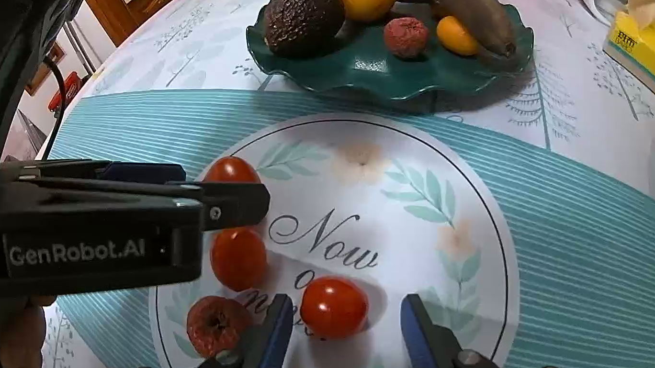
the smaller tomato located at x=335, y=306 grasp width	27 mm
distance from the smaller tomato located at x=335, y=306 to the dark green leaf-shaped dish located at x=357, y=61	175 mm
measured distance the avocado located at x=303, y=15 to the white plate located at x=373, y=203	142 mm
